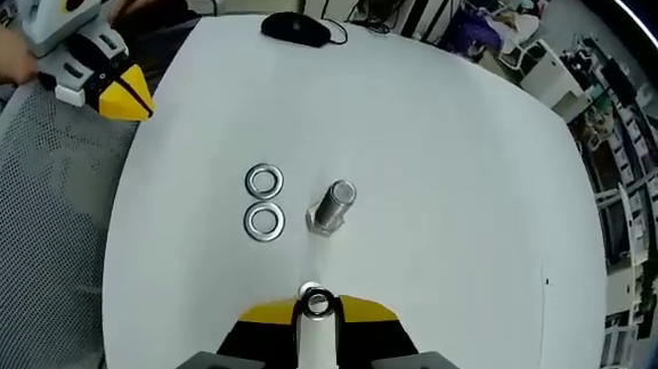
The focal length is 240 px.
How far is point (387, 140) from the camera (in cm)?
26.6
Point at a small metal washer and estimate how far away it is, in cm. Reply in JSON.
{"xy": [261, 206], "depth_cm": 21.4}
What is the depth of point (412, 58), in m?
0.357
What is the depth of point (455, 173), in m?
0.266
